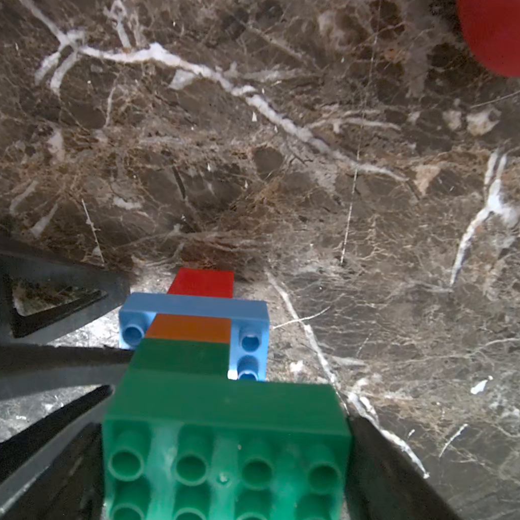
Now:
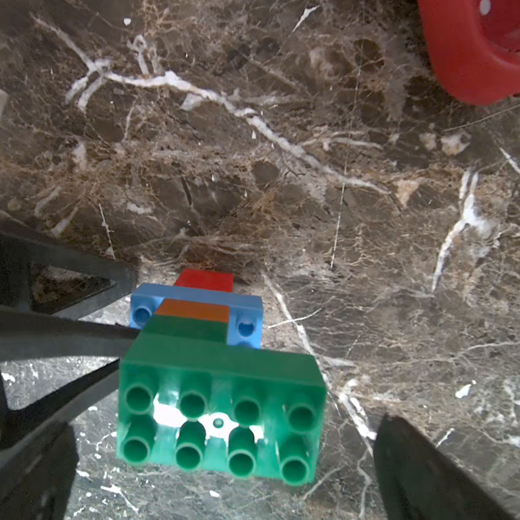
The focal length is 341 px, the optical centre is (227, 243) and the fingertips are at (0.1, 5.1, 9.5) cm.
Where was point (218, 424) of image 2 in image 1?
[223, 480]
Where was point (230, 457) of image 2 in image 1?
out of view
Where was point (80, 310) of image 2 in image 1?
[68, 324]
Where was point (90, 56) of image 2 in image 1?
[60, 27]
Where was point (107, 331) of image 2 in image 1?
[94, 357]
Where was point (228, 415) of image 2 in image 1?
[235, 473]
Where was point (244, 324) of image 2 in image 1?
[248, 338]
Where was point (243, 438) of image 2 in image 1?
[254, 500]
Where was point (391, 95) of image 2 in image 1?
[412, 66]
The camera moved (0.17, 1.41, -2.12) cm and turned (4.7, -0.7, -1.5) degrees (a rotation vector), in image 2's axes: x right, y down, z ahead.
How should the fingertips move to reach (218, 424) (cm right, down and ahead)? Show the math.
Match in image 1: (223, 480)
Lens distortion: small
Without the rotation = (223, 480) rotated by (-4.7, 0.7, 1.5) degrees = (220, 524)
Disparity in y = 524 - 424 = 100 px
Pixels from centre = 524 - 243 = 281 px
Depth = (focal length · move down - pixels from centre · move ahead) / disparity = (341 · 1.41 - 281 · (-2.12)) / 100 = (480.81 - (-595.72)) / 100 = 1076.53 / 100 = 10.8 cm
Right of the camera ≈ -0.3 cm
Down from the camera ≈ 5.4 cm
Offset = (right, down, depth) - fingertips = (-0.3, 5.4, 10.8) - (0.1, 5.1, 9.5) = (-0.4, 0.3, 1.3) cm
Is that point where the fingertips would close? maybe
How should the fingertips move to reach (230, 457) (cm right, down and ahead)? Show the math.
Match in image 1: out of view, so can't triangulate
Depth ≈ 10.5 cm
Right of the camera ≈ 0.1 cm
Down from the camera ≈ 6.2 cm
Offset = (right, down, depth) - fingertips = (0.1, 6.2, 10.5) - (0.1, 5.1, 9.5) = (0.0, 1.1, 1.0) cm
Is that point where the fingertips would close? maybe
